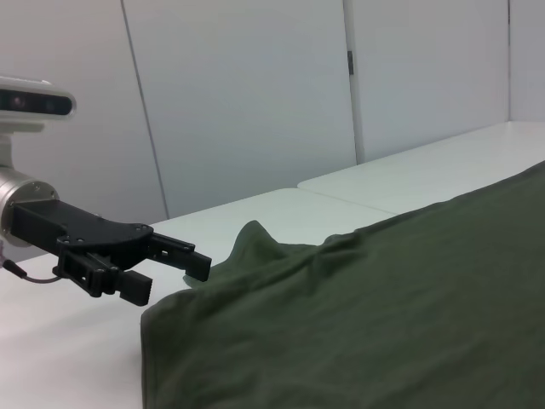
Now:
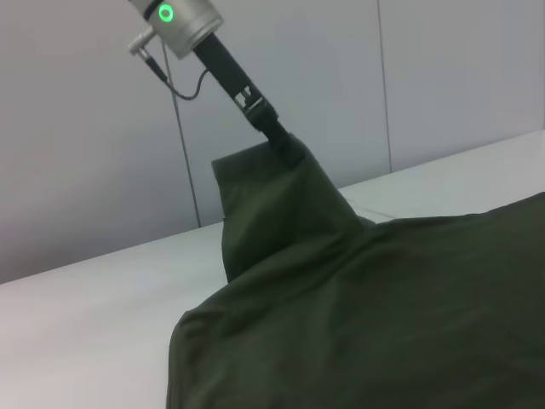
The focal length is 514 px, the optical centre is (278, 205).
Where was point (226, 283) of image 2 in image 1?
hidden
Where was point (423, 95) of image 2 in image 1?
[391, 88]
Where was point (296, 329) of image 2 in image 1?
[269, 310]
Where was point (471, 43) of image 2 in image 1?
[437, 37]
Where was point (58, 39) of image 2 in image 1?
[27, 29]
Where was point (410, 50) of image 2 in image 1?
[379, 44]
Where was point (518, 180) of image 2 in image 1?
[481, 169]
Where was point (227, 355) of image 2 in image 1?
[202, 336]
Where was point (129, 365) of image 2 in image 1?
[104, 349]
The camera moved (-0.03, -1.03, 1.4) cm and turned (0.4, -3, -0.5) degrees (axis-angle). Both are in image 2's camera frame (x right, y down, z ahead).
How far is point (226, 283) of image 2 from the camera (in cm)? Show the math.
Match in image 1: hidden, so can't triangulate
Depth by eye ≈ 59.6 cm
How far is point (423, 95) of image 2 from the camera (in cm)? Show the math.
Match in image 1: (391, 88)
Lens distortion: small
Without the rotation = (391, 88) rotated by (-0.4, 3, 0.5) degrees = (420, 91)
Shift in y = 91 − 95 = -4 px, too small to triangulate
Depth by eye ≈ 100.6 cm
